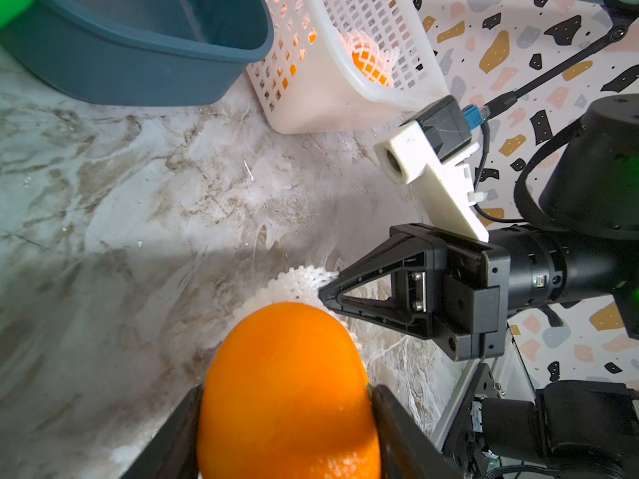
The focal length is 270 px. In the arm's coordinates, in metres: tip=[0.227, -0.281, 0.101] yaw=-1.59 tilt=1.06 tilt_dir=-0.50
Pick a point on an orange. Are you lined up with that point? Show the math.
Orange: pixel (287, 360)
Going straight down, the gripper lands at: (285, 401)
Error right in the picture ≈ -0.010 m
Error up in the picture ≈ 0.012 m
Picture right, in the arm's axes = (cos(yaw), sin(yaw)) = (cos(-1.59), sin(-1.59)) = (-0.019, -1.000)
Picture up, in the arm's axes = (-sin(yaw), cos(yaw)) = (1.000, -0.019)
Move = error right × picture right + error up × picture up = -0.010 × (-0.019, -1.000) + 0.012 × (1.000, -0.019) = (0.012, 0.010) m
New position = tip + move = (0.227, -0.281) + (0.012, 0.010) = (0.239, -0.271) m
Length of the move = √(0.012² + 0.010²) = 0.016 m
Lined up (within 0.02 m)? 0.016 < 0.02, so yes
